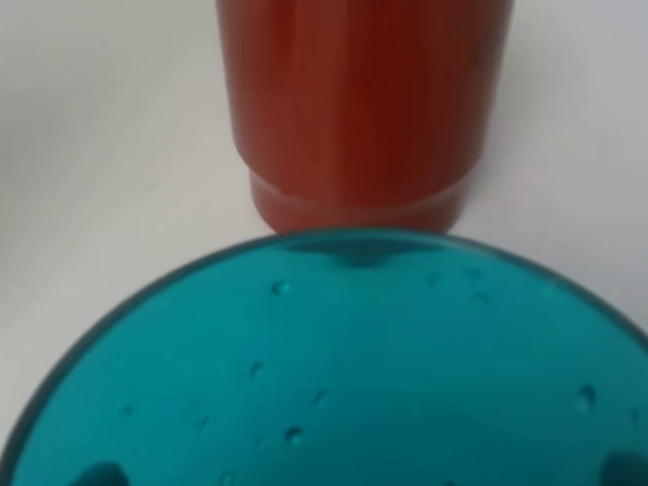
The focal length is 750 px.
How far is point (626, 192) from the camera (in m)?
0.25
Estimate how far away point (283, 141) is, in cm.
19.9
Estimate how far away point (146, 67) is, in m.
0.30
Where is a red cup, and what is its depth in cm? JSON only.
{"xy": [361, 98], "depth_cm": 18.2}
